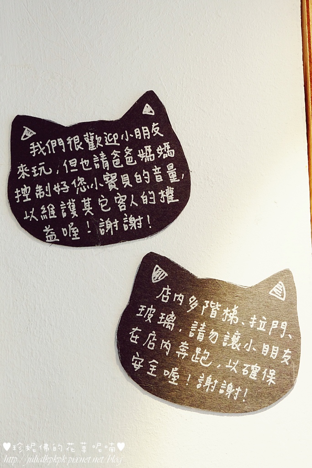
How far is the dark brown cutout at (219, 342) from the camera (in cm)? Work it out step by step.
Edges: (116, 332), (300, 332)
Actual size ≈ 21.6 cm
Size in the image = 300 - 116 = 184 px
Focal length ≈ 640 px
Distance from the camera = focal length · actual size / size in the image = 640 · 21.6 / 184 = 75.1 cm
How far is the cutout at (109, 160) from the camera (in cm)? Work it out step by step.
Edges: (9, 172), (190, 172)
Actual size ≈ 21.9 cm
Size in the image = 190 - 9 = 181 px
Distance from the camera = focal length · actual size / size in the image = 640 · 21.9 / 181 = 77.4 cm
